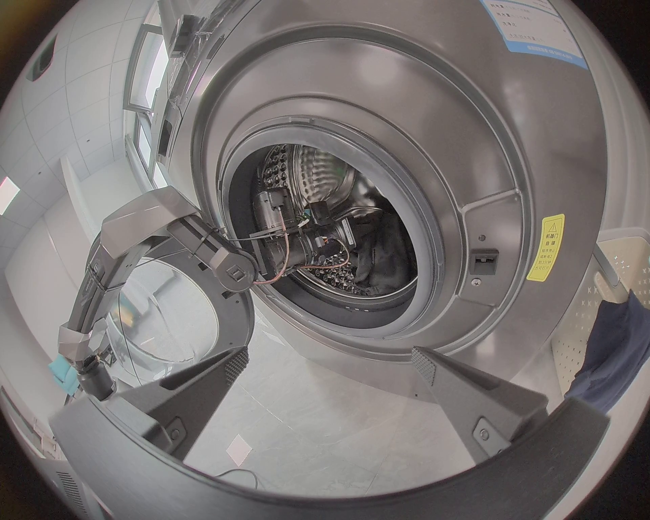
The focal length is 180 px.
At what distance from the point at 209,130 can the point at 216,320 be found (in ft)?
1.19

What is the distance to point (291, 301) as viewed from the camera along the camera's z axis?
1.121 ft

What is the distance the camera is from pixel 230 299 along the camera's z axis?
13.33 inches

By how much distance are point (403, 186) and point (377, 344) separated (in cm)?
25.0

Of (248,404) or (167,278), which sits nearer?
(167,278)

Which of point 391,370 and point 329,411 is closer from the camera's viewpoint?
point 391,370

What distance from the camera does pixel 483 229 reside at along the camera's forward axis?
96 millimetres

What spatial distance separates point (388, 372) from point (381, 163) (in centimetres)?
37.1

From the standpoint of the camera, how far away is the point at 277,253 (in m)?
0.23

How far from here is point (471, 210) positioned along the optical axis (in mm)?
95

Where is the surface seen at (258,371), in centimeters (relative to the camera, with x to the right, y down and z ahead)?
(-27.7, 46.9, 62.8)

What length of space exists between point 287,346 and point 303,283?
46.9cm

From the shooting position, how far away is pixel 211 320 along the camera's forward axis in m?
0.34

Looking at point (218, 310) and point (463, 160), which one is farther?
point (218, 310)

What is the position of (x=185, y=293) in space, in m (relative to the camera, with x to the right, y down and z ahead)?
(-0.282, 0.069, 0.295)

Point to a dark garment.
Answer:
[386, 253]

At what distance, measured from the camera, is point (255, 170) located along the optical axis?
9.14 inches

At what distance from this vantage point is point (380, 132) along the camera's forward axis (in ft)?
0.32
